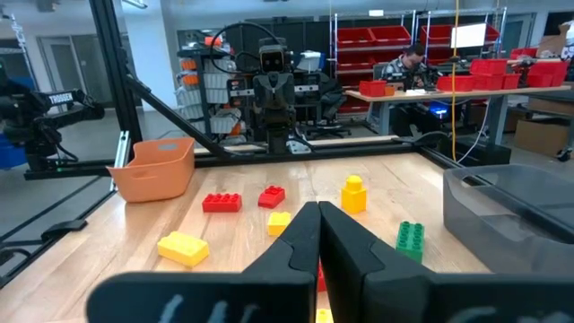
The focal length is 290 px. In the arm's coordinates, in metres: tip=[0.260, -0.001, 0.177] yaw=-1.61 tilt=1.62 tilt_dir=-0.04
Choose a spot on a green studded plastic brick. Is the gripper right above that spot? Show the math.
Green studded plastic brick: at (409, 247)
Spot straight below the gripper: below the image
Offset right in the image ≈ 0.128 m
Offset up in the image ≈ 0.213 m
Image right, in the arm's axes = (cos(yaw), sin(yaw)) = (cos(-1.61), sin(-1.61)) = (-0.039, -0.999)
Image up, in the arm's axes = (-sin(yaw), cos(yaw)) = (0.999, -0.039)
Move = offset right · image right + offset up · image up = 0.128 · (-0.039, -0.999) + 0.213 · (0.999, -0.039) = (0.208, -0.136) m
Goal = tip + move = (0.260, -0.001) + (0.208, -0.136) = (0.468, -0.137) m
Length of the move = √(0.208² + (-0.136)²) = 0.249 m
Lined up (within 0.02 m)? 0.249 ≥ 0.02, so no
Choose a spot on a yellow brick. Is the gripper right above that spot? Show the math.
Yellow brick: at (182, 248)
Spot straight below the gripper: below the image
Offset right in the image ≈ -0.161 m
Offset up in the image ≈ 0.232 m
Image right, in the arm's axes = (cos(yaw), sin(yaw)) = (cos(-1.61), sin(-1.61)) = (-0.039, -0.999)
Image up, in the arm's axes = (-sin(yaw), cos(yaw)) = (0.999, -0.039)
Move = offset right · image right + offset up · image up = -0.161 · (-0.039, -0.999) + 0.232 · (0.999, -0.039) = (0.238, 0.152) m
Goal = tip + move = (0.260, -0.001) + (0.238, 0.152) = (0.498, 0.151) m
Length of the move = √(0.238² + 0.152²) = 0.282 m
Lined up (within 0.02 m)? 0.282 ≥ 0.02, so no
